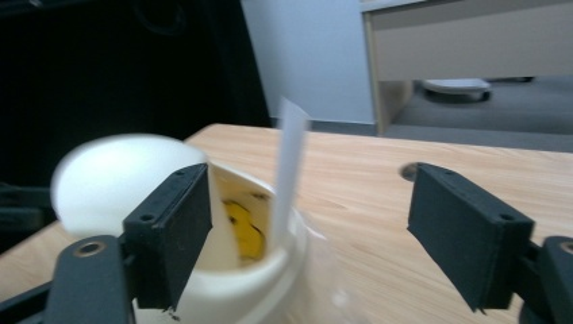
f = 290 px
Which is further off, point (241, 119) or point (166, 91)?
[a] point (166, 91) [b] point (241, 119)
[b] point (241, 119)
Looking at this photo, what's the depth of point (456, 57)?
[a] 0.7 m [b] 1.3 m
[b] 1.3 m
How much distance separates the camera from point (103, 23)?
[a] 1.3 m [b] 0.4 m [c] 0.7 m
[a] 1.3 m
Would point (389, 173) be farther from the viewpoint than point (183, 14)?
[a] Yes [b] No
[b] No
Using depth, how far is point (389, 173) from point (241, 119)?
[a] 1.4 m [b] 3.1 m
[a] 1.4 m
